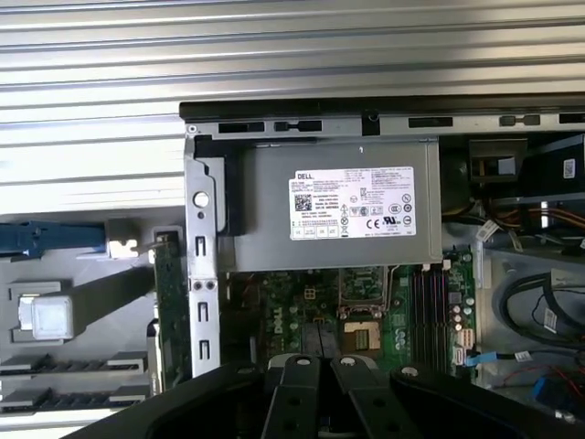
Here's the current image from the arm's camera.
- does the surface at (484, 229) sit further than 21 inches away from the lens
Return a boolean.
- false
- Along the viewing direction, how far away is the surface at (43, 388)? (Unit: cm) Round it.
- 37 centimetres
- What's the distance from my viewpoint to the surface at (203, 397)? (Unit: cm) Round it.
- 9 centimetres
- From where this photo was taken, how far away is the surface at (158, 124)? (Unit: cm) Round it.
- 38 centimetres
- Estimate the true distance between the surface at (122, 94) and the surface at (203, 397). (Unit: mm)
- 371 millimetres
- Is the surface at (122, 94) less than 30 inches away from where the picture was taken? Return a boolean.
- true
